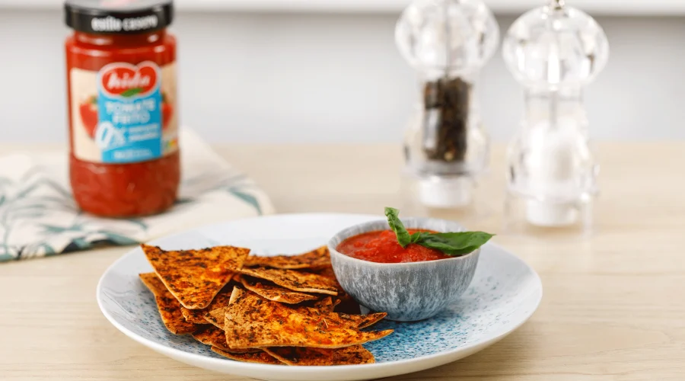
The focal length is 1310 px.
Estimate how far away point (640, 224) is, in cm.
102.8
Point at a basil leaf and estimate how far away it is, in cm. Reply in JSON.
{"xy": [437, 238], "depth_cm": 80.6}
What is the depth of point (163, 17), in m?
0.98
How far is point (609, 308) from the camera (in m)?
0.85
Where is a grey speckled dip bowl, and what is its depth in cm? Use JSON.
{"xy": [404, 277], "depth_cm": 78.3}
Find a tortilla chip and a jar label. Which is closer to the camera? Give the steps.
Tortilla chip: pixel (285, 328), depth ≈ 73.3 cm
Jar label: pixel (123, 113), depth ≈ 96.6 cm
Compare the depths: 73.3 < 96.6
Closer to the camera: tortilla chip
